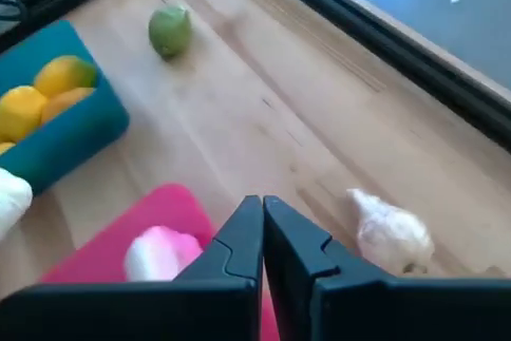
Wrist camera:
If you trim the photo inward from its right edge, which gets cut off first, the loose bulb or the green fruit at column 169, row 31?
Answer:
the loose bulb
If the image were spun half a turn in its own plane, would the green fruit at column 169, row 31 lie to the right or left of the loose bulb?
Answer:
right
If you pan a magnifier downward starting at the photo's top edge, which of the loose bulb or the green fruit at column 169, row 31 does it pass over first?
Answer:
the green fruit
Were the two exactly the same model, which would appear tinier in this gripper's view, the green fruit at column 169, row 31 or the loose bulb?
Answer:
the green fruit
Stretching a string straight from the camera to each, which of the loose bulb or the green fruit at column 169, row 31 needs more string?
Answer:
the green fruit
